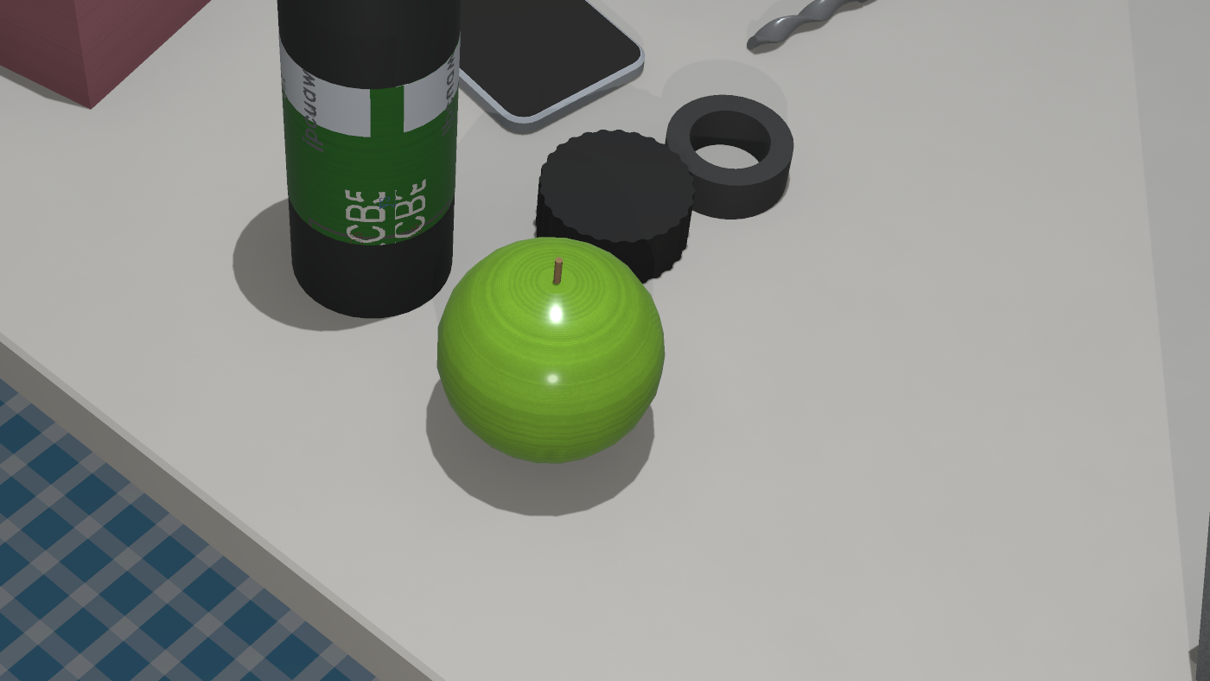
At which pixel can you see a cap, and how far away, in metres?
[618,199], 0.768 metres

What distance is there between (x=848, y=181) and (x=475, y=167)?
0.485 feet

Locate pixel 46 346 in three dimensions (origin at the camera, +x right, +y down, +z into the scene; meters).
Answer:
(-0.199, 0.002, 0.733)

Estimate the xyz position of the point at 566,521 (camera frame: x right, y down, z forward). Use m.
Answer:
(-0.013, 0.062, 0.703)

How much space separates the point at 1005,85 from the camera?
0.862 meters

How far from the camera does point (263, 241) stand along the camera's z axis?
0.773 meters

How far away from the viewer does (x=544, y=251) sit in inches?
27.05

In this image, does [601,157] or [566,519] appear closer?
[566,519]

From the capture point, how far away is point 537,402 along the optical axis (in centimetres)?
66.9

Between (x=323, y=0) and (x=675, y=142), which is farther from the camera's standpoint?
(x=675, y=142)

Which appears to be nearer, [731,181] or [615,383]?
[615,383]

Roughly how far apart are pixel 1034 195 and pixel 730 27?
0.148 meters

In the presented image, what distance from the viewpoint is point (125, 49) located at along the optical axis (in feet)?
2.670

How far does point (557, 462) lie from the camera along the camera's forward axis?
69.9 cm

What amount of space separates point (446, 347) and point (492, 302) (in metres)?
0.024

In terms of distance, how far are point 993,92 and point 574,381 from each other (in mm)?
282

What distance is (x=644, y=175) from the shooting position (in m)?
0.777

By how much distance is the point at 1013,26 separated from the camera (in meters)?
0.886
